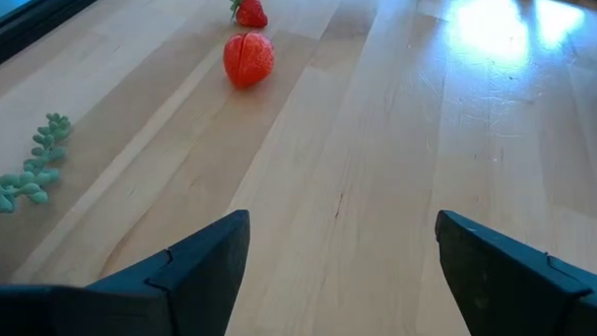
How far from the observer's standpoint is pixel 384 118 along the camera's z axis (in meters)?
0.304

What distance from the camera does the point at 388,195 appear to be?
0.253 m

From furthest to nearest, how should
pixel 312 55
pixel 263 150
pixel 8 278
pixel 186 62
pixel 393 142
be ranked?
pixel 312 55 > pixel 186 62 > pixel 393 142 > pixel 263 150 > pixel 8 278

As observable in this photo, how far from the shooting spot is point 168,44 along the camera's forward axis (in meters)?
0.330

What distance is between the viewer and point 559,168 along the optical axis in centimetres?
28.8

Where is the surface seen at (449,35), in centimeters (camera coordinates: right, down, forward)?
(18.8, -16.6, 40.3)

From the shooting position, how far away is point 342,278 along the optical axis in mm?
210

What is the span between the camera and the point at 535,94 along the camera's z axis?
347mm

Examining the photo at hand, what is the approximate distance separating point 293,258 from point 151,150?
13.5cm

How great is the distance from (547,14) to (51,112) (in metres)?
0.619

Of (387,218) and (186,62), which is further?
(186,62)

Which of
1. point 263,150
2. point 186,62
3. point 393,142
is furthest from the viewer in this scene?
point 186,62

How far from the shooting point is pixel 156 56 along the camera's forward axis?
31.6 cm

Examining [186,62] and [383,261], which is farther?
[186,62]

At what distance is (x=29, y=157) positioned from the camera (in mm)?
235

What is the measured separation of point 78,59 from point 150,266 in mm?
311

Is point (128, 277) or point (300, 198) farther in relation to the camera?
point (300, 198)

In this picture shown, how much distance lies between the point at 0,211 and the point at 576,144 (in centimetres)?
45.2

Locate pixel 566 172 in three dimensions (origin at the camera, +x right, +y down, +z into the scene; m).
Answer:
(0.240, 0.004, 0.286)

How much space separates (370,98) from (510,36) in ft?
0.814

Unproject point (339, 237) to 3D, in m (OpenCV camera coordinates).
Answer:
(0.029, 0.048, 0.228)

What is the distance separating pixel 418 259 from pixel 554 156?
7.27 inches

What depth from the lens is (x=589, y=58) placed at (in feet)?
1.329
